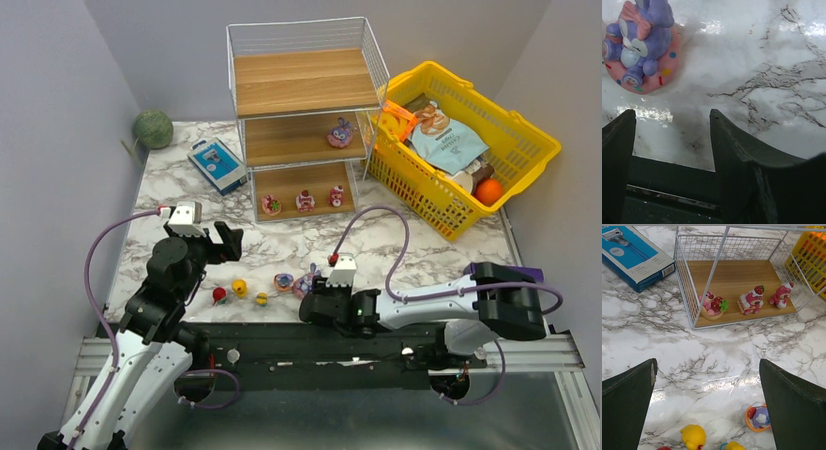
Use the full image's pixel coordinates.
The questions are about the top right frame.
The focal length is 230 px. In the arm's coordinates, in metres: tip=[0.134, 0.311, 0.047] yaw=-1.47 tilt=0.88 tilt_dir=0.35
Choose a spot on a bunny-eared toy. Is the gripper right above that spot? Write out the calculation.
Bunny-eared toy: at (639, 49)
Spot straight below the gripper: (686, 109)
Offset right in the image ≈ -0.018 m
Offset up in the image ≈ 0.042 m
Image right, in the arm's axes = (cos(yaw), sin(yaw)) = (cos(-1.47), sin(-1.47)) = (0.101, -0.995)
Image up, in the arm's axes = (-sin(yaw), cos(yaw)) = (0.995, 0.101)
Move = offset right × image right + offset up × image up = -0.018 × (0.101, -0.995) + 0.042 × (0.995, 0.101) = (0.040, 0.022) m
New position = tip + move = (0.134, 0.311) + (0.040, 0.022) = (0.174, 0.333) m
Distance to move = √(0.040² + 0.022²) = 0.046 m
Lined up (within 0.02 m)? 0.046 ≥ 0.02, so no
